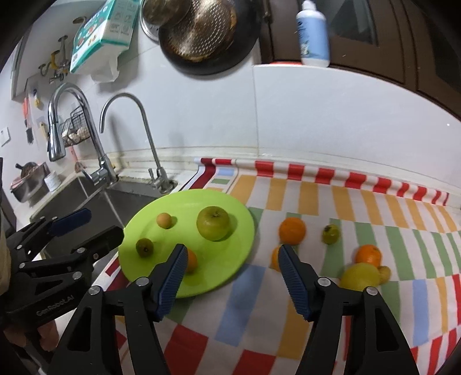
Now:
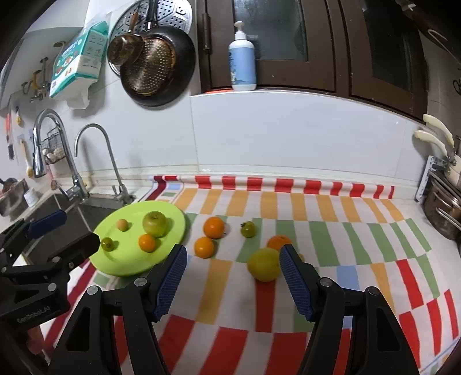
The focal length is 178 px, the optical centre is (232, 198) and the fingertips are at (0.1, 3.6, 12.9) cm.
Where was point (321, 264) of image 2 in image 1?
[400, 278]
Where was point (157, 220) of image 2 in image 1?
[218, 219]
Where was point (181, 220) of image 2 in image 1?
[249, 219]
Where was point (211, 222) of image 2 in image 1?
[290, 224]
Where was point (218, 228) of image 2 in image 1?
[301, 232]
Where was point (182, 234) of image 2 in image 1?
[253, 238]
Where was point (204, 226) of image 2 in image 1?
[280, 228]
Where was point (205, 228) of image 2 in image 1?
[283, 231]
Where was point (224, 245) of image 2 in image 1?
[303, 253]
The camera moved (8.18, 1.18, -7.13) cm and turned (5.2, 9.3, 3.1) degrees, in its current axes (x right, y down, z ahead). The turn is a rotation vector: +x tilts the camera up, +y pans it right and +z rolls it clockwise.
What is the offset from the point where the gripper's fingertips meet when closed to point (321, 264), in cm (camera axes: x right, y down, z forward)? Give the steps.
Same point in image 1: (400, 278)
Lens distortion: too large to triangulate
Depth ≈ 24.8 cm
Right of the camera ≈ 14.3 cm
Down from the camera ≈ 10.8 cm
From the fingertips = (right, down, depth) - fingertips = (14.3, 10.8, 24.8) - (0.1, 3.6, 12.9) = (14.2, 7.2, 11.9) cm
Would the fingertips close on that exact spot? no
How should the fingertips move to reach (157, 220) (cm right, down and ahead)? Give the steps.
Same point in image 1: (218, 219)
Lens distortion: too large to triangulate
Depth ≈ 30.1 cm
Right of the camera ≈ -13.7 cm
Down from the camera ≈ 4.0 cm
From the fingertips = (right, down, depth) - fingertips = (-13.7, 4.0, 30.1) - (0.1, 3.6, 12.9) = (-13.8, 0.4, 17.2) cm
Would the fingertips close on that exact spot? no
